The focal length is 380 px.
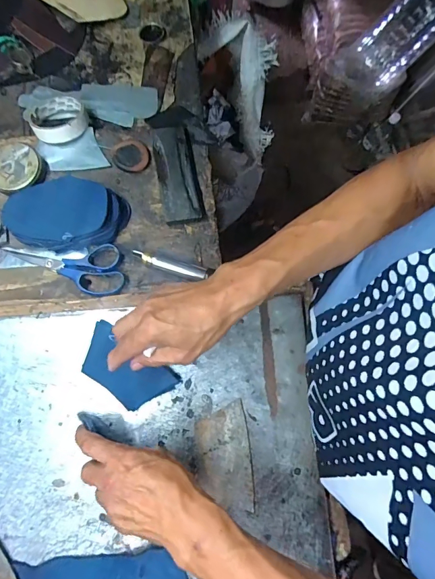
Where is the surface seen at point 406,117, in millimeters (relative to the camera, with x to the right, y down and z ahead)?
(735, -674, 1470)

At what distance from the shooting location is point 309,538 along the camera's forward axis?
0.430 m

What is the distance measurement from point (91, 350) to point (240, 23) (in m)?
0.724

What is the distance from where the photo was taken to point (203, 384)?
0.464 meters

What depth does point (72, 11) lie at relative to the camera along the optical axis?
60.3 cm

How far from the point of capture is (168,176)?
0.537 meters

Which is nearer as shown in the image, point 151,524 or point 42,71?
point 151,524

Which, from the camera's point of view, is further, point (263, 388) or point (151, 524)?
point (263, 388)

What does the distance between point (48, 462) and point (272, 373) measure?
11.22 inches

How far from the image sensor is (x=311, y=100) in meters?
1.507

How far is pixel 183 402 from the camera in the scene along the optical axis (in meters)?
0.461

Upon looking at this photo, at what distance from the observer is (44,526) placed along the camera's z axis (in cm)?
43.3

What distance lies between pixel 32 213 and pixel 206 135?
0.905 ft

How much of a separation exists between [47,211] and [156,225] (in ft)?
0.486

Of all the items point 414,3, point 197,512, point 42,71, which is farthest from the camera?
point 414,3

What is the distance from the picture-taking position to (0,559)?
16.47 inches

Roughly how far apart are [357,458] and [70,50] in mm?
720

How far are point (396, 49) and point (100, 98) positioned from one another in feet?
3.890

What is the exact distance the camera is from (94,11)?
616 millimetres

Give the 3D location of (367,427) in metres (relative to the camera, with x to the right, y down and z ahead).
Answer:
(0.124, 0.114, 0.320)

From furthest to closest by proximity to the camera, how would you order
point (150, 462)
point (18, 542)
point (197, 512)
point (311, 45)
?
point (311, 45) > point (18, 542) > point (150, 462) > point (197, 512)

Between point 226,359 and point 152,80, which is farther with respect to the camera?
point 152,80

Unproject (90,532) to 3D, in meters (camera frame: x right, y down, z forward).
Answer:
(-0.143, 0.274, 0.433)
